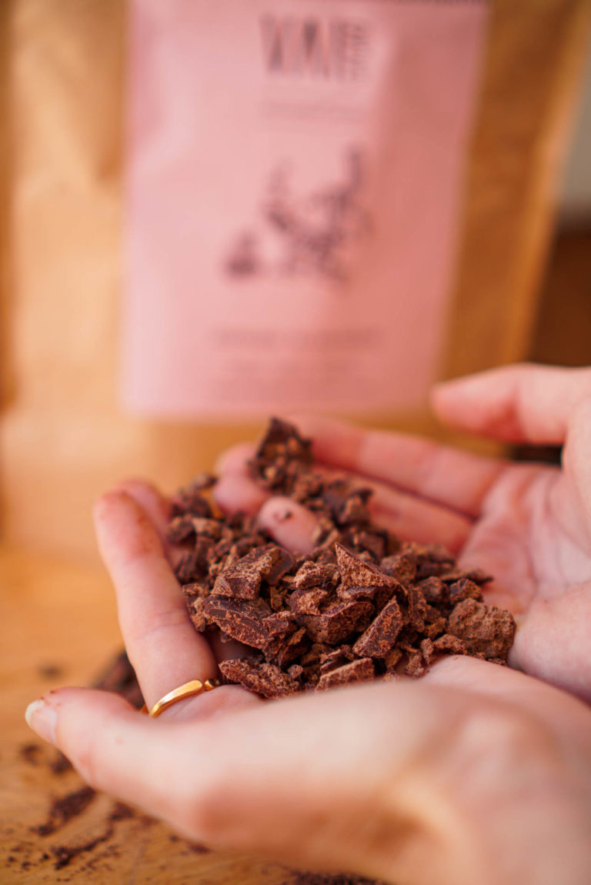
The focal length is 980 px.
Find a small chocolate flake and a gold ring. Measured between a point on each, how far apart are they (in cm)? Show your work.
Small chocolate flake: at (259, 678), depth ≈ 21.7 cm
Gold ring: at (181, 695), depth ≈ 21.1 cm
Difference in the image plane ≈ 1.7 cm
Depth difference = 21.7 - 21.1 = 0.6 cm
Distance = √(difference in the image plane² + depth difference²) = √(1.7² + 0.6²) = 1.8 cm
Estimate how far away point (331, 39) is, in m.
0.321
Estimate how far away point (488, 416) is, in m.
0.304
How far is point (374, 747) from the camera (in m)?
0.175
